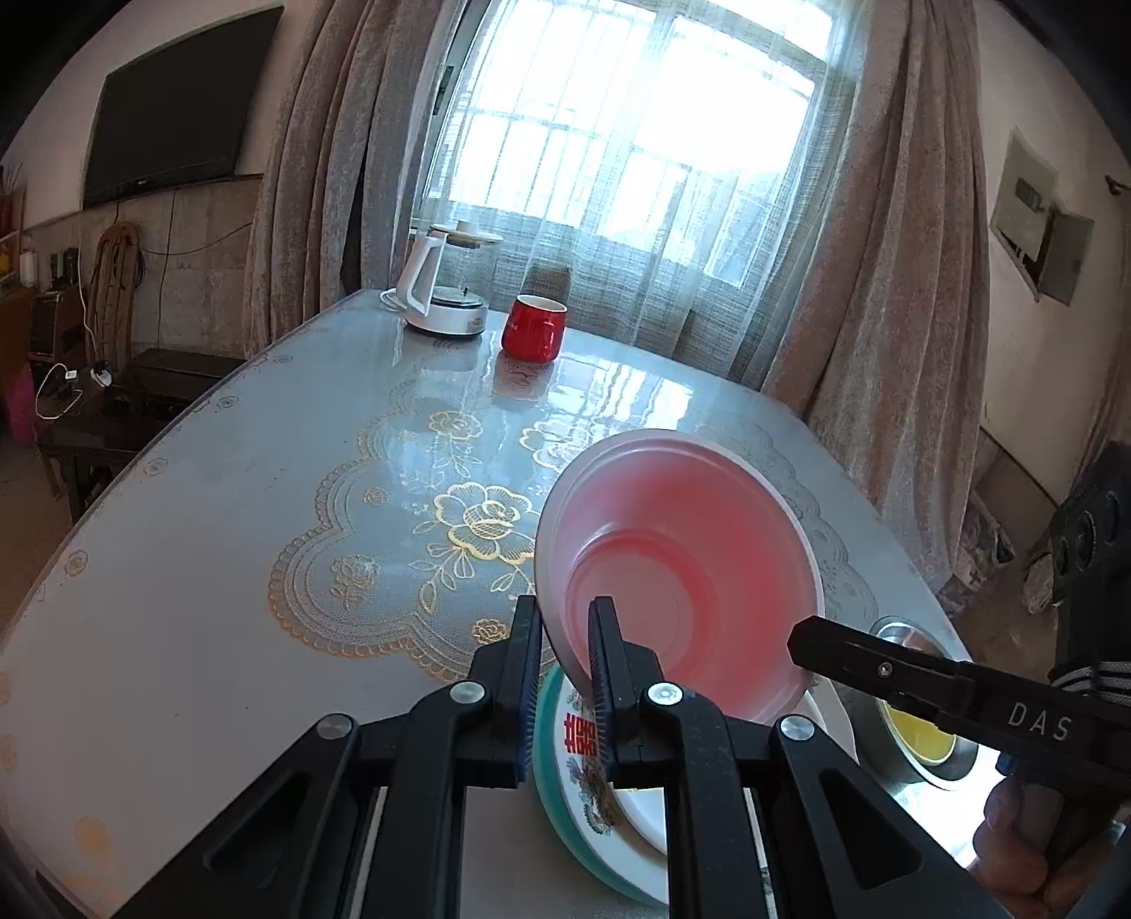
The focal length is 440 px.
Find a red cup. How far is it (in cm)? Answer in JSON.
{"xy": [536, 326], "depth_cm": 57.5}
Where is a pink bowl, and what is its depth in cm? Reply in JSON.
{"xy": [661, 522], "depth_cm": 18.3}
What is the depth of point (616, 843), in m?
0.137
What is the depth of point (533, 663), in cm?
9.3
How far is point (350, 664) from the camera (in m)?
0.206
